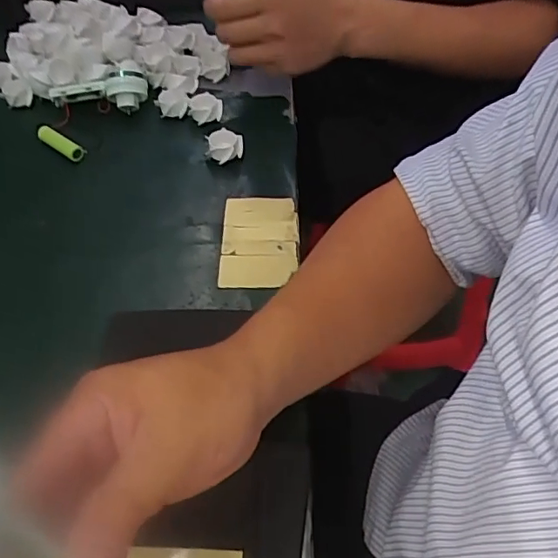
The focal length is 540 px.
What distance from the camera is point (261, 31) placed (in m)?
0.47

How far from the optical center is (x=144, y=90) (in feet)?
1.69

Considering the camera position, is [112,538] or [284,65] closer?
[112,538]

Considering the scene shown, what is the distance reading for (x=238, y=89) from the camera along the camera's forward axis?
1.812ft

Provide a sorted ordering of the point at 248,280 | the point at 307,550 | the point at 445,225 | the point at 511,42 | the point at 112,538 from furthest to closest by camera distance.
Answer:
the point at 511,42
the point at 248,280
the point at 445,225
the point at 307,550
the point at 112,538

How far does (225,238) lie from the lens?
1.391 ft

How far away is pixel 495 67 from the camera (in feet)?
1.96

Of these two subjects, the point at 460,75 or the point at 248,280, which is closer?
the point at 248,280

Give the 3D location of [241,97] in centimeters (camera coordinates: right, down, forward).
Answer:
(-3.7, -17.9, 53.1)

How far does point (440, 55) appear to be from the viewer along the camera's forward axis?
55.7 cm

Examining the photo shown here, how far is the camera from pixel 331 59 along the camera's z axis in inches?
20.71

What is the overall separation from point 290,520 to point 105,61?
44.3cm

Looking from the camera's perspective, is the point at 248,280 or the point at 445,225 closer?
the point at 445,225

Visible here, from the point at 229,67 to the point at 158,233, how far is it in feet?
0.71

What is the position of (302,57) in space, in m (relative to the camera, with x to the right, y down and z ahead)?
(0.022, -0.207, 0.504)

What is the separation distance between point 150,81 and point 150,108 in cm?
3.8

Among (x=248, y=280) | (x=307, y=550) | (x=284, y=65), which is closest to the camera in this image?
(x=307, y=550)

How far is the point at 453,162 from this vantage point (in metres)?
0.34

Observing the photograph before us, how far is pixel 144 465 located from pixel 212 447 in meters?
0.03

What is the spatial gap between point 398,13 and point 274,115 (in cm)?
15.0

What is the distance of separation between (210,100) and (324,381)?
307mm

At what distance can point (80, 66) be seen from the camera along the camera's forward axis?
510mm

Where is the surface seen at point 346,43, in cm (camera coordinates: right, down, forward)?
(6.5, -22.3, 51.4)
